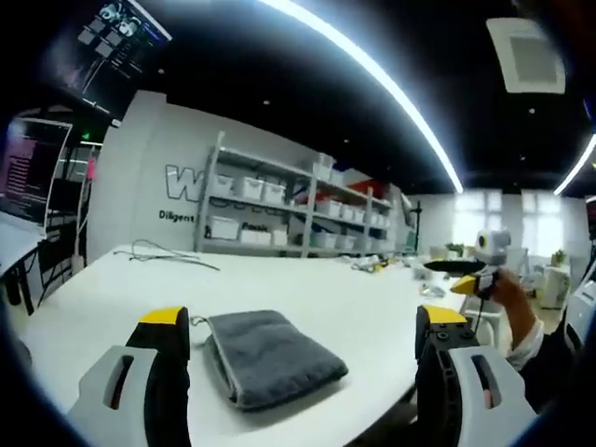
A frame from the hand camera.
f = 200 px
> How far does the camera sit from the spot at <331, 206>? Answer in a sentence.
The estimated depth of the spot at <331, 206> from the camera is 10.8 ft.
> What's the z-distance of the spot at <190, 179> from the camera? Answer in a sentence.
The z-distance from the camera to the spot at <190, 179> is 8.0 ft.
> Tell me the distance between the camera and the spot at <369, 244>. Tell me briefly.
The depth of the spot at <369, 244> is 13.4 ft.
> How far from the camera would you say the spot at <434, 143> is? Tell me briefly.
The spot at <434, 143> is at a depth of 8.2 ft.
> Is the camera more than 2 ft away from the spot at <278, 336>?
Nope
> In this picture, how far from the camera is the spot at <307, 233>? Answer in a sentence.
The spot at <307, 233> has a depth from the camera of 9.5 ft.
> Find the distance between the spot at <190, 179> and the spot at <331, 206>. Answer in a sentence.
Taking depth into account, the spot at <190, 179> and the spot at <331, 206> are 7.5 ft apart.
> What depth does the camera see the spot at <258, 235> at? Answer in a sentence.
The camera sees the spot at <258, 235> at a depth of 9.1 ft.
